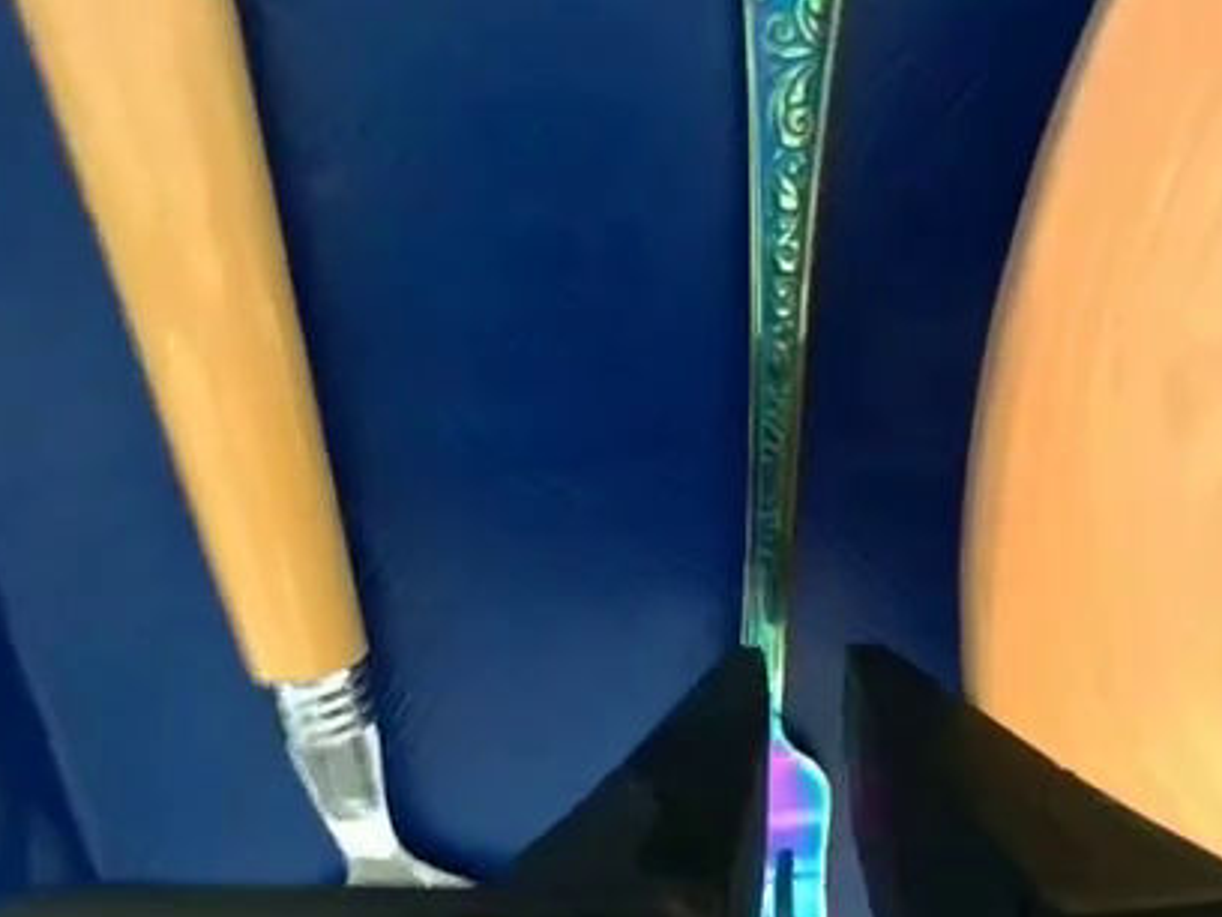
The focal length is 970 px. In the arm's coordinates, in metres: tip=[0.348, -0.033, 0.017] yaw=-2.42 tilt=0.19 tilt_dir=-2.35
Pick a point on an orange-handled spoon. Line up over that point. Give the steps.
Orange-handled spoon: pixel (193, 331)
Spot straight below the gripper: (772, 633)
Gap right in the image ≈ -0.059 m
Gap up in the image ≈ 0.040 m
Image right, in the arm's axes = (cos(yaw), sin(yaw)) = (cos(-2.42), sin(-2.42)) = (-0.751, -0.661)
Image up, in the arm's axes = (-sin(yaw), cos(yaw)) = (0.661, -0.751)
Move = gap right × image right + gap up × image up = -0.059 × (-0.751, -0.661) + 0.040 × (0.661, -0.751) = (0.071, 0.009) m
New position = tip + move = (0.348, -0.033) + (0.071, 0.009) = (0.419, -0.024) m
Length of the move = √(0.071² + 0.009²) = 0.072 m
Already lined up (within 0.02 m)? 0.072 ≥ 0.02, so no
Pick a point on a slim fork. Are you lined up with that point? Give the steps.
Slim fork: pixel (780, 331)
Spot straight below the gripper: (772, 633)
Gap right in the image ≈ 0.000 m
Gap up in the image ≈ 0.038 m
Image right, in the arm's axes = (cos(yaw), sin(yaw)) = (cos(-2.42), sin(-2.42)) = (-0.751, -0.661)
Image up, in the arm's axes = (-sin(yaw), cos(yaw)) = (0.661, -0.751)
Move = gap right × image right + gap up × image up = 0.000 × (-0.751, -0.661) + 0.038 × (0.661, -0.751) = (0.025, -0.029) m
New position = tip + move = (0.348, -0.033) + (0.025, -0.029) = (0.373, -0.062) m
Length of the move = √(0.025² + (-0.029)²) = 0.038 m
Lined up (within 0.02 m)? 0.038 ≥ 0.02, so no
